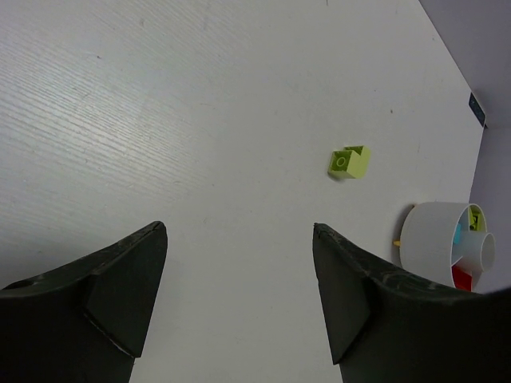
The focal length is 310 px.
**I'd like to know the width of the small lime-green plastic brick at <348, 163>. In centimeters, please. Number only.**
5.1

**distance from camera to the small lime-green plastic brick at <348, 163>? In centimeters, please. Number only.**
40.6

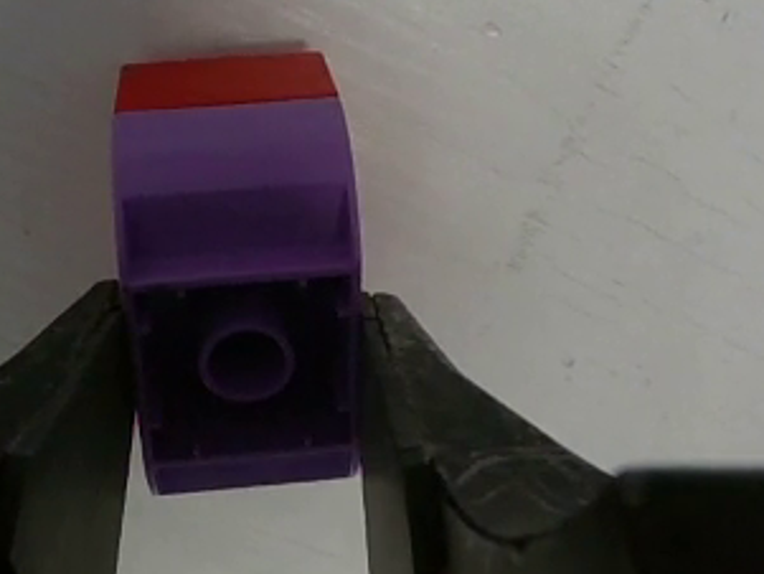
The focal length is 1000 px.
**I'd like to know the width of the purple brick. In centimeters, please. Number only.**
3.2

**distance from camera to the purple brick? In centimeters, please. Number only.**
13.2

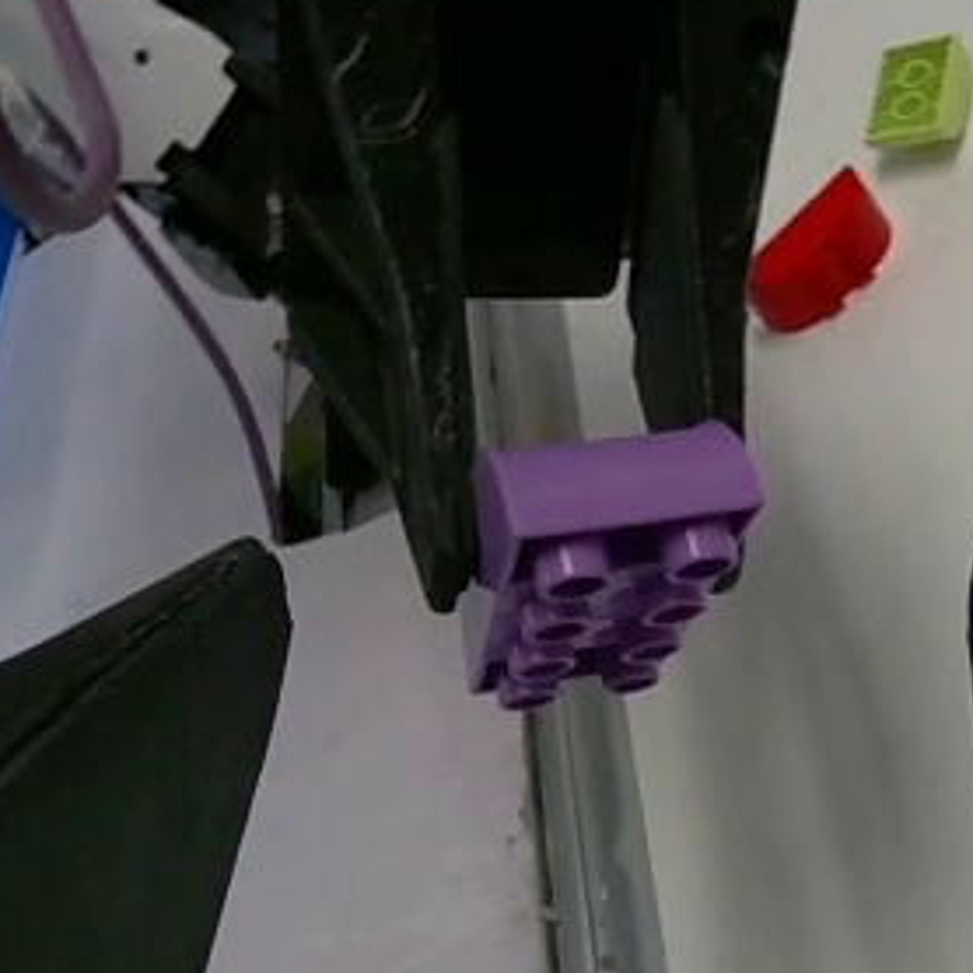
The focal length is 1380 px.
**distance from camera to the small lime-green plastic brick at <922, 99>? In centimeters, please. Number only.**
52.4

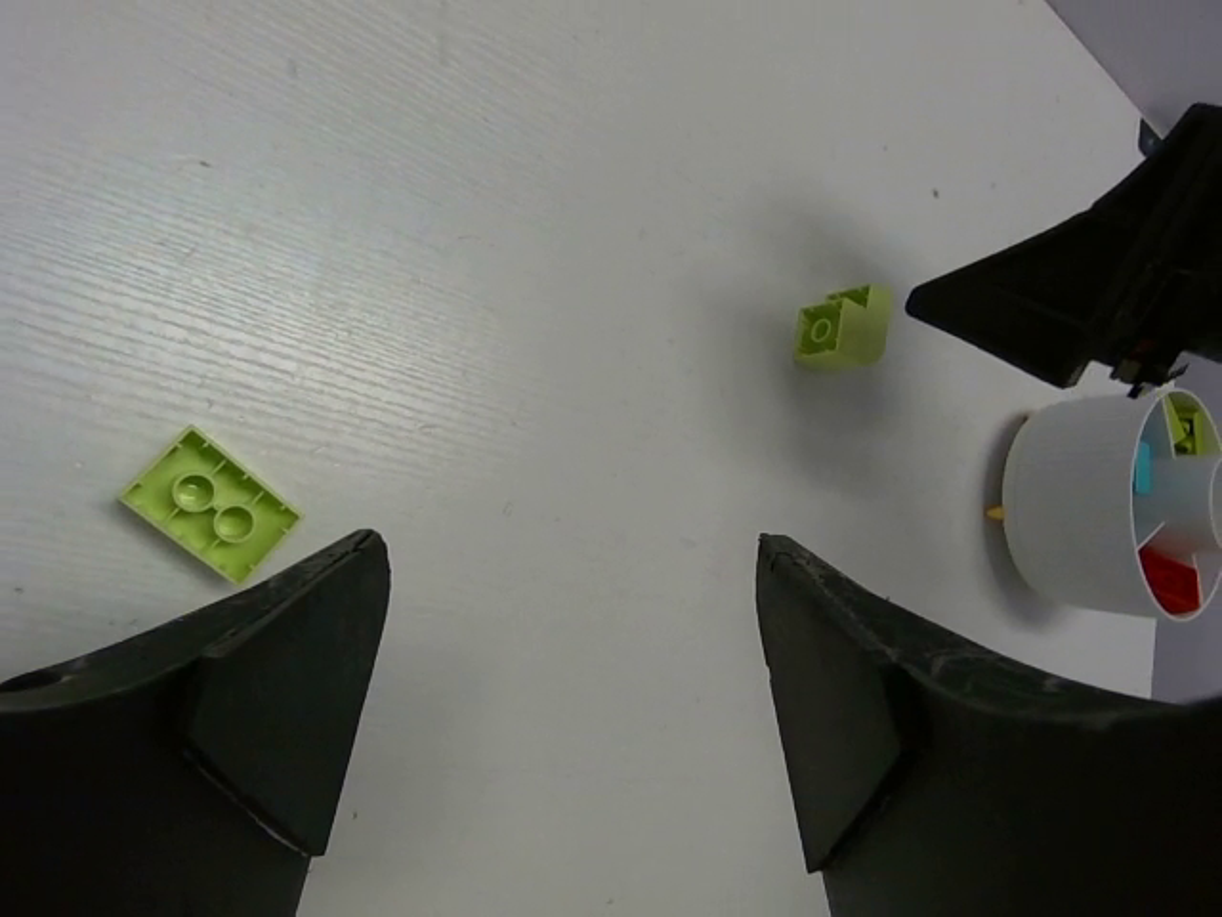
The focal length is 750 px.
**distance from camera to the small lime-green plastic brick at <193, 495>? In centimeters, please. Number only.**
24.7

